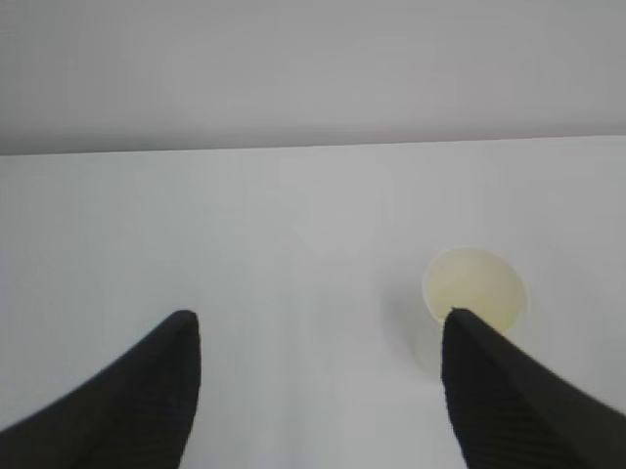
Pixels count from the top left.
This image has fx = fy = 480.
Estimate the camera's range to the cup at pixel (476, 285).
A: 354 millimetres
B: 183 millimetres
A
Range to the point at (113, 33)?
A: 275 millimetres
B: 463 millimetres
B
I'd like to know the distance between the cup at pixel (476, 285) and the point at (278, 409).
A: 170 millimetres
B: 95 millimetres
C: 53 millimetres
A
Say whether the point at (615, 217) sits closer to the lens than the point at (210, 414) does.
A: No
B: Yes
A
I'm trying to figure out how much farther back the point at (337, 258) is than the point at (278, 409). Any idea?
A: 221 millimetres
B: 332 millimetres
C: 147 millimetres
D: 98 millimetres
D
